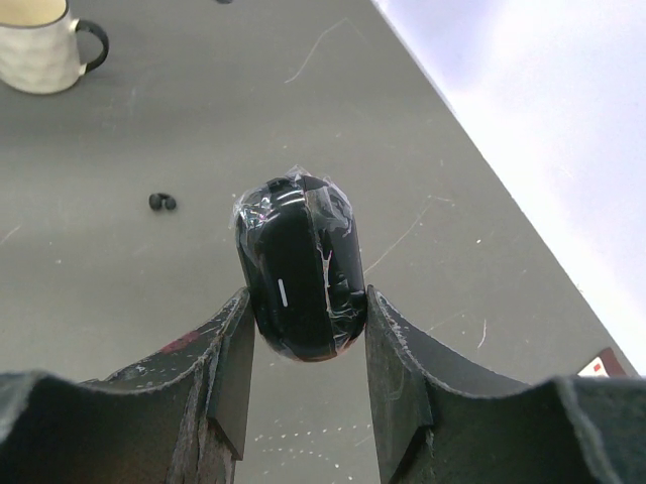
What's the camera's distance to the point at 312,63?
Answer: around 619 mm
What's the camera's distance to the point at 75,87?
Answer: around 460 mm
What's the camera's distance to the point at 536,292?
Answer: around 537 mm
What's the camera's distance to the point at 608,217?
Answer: around 540 mm
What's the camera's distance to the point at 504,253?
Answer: around 553 mm
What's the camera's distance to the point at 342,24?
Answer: around 699 mm
